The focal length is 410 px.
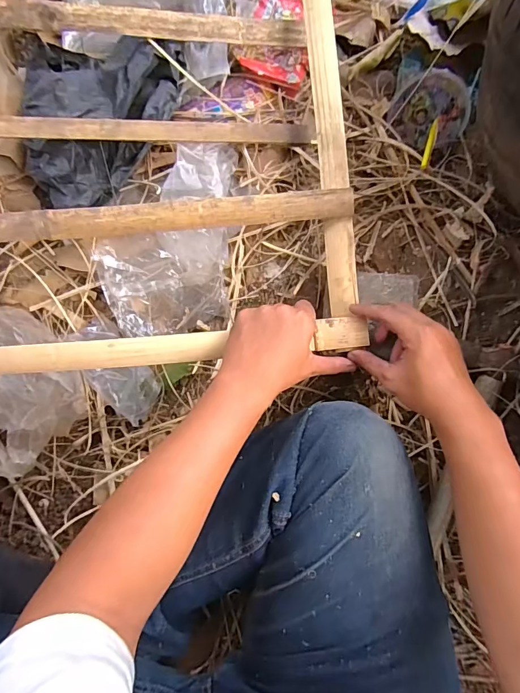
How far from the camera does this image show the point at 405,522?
0.367m

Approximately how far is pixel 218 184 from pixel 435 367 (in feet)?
1.059

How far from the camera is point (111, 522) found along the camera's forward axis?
11.23 inches

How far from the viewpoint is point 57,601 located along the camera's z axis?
26.3cm

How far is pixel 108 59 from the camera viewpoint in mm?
533

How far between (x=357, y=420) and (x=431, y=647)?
0.211 meters

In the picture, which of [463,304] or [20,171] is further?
[20,171]

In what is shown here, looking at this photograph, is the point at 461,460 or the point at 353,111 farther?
the point at 353,111

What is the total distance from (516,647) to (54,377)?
51.1 centimetres

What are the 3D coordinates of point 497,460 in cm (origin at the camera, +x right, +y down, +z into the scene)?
(19.7, 9.4, 33.8)

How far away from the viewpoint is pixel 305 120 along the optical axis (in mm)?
525

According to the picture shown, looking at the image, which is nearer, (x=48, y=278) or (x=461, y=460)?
(x=461, y=460)

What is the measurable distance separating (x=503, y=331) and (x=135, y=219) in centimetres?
45.0

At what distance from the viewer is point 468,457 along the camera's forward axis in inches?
13.36

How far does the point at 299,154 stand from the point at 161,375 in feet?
1.078

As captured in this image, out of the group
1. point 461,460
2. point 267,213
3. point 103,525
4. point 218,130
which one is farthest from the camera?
point 218,130

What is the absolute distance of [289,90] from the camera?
53.2 cm

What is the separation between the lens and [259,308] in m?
0.406

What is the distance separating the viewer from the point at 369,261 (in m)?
0.510

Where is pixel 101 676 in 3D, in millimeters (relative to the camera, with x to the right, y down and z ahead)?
(-89, 186, 230)

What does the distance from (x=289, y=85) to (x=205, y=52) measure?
122mm

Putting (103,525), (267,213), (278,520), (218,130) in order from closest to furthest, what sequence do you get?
(103,525)
(278,520)
(267,213)
(218,130)

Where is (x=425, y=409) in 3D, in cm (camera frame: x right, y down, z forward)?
(14.8, 5.6, 36.4)
